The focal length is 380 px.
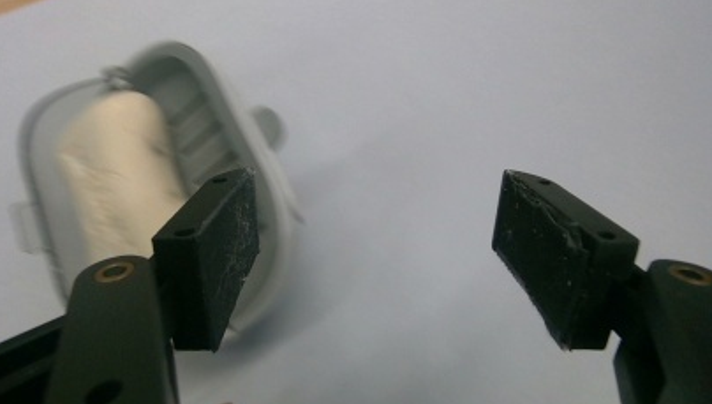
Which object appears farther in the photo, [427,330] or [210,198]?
[427,330]

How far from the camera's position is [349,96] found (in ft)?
0.736

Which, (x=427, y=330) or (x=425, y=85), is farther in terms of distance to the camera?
(x=425, y=85)

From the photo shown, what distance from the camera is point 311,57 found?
0.232m

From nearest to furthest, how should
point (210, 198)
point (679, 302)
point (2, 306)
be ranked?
point (679, 302) < point (210, 198) < point (2, 306)

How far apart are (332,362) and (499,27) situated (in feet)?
0.749

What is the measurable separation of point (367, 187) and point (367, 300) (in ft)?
0.193

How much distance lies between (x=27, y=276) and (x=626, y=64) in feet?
1.167

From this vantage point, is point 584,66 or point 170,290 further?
point 584,66

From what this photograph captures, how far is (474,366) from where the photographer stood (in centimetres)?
17.7

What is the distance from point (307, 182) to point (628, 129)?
19.2 centimetres

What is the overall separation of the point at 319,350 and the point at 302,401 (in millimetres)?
22

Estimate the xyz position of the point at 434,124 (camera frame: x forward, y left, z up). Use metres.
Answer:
(0.221, -0.045, 0.045)

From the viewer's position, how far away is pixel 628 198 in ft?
0.696

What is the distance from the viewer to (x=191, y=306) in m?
0.075

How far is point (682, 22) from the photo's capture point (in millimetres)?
255

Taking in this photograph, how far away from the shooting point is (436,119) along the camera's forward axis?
223 mm

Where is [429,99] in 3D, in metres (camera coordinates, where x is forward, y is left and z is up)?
(0.227, -0.043, 0.060)

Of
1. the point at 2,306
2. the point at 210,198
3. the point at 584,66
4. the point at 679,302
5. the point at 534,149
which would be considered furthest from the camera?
the point at 584,66

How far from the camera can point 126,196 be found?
144mm

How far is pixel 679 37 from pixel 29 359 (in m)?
0.352

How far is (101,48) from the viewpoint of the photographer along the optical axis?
224 mm

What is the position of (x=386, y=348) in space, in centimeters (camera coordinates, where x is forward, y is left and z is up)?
(17.7, -1.4, -6.8)
